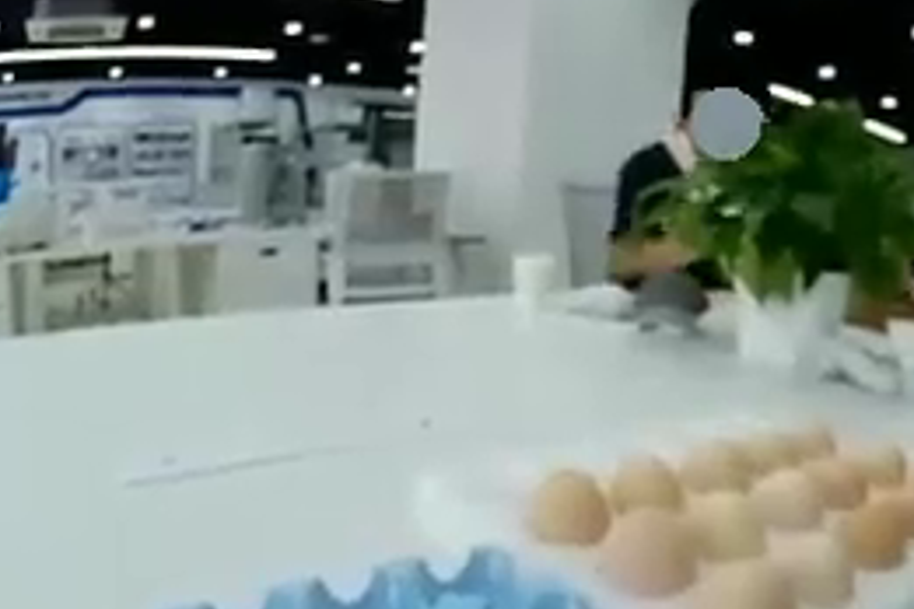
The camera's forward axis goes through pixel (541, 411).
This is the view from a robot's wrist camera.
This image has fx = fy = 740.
> Please state where the potted plant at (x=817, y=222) is relative to the camera as three numbers (x, y, z) in centimeters, using axes x right, y down, z forward.
[29.7, -21.1, 75.4]
> Tell me the coordinates of the brown egg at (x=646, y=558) in the camera's frame of reference, where the axes are x right, y down, z forward, in centimeters.
[4.2, 5.9, 30.3]
